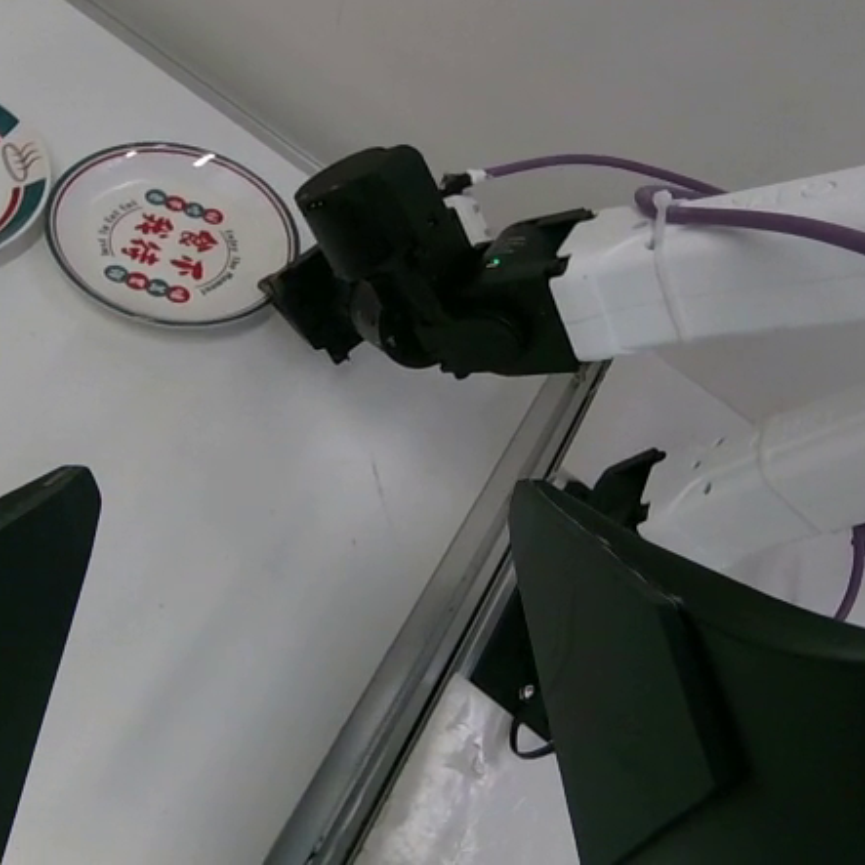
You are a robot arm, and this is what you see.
The true width of the blue-lettered plate near (166, 231) is 20.1cm.
The depth of the blue-lettered plate near (166, 231) is 62.7cm.
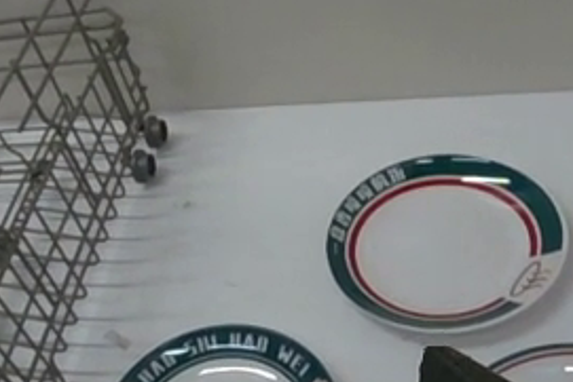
The true width of the green-rimmed plate near (447, 241) is 19.7cm.
The depth of the green-rimmed plate near (447, 241) is 71.9cm.
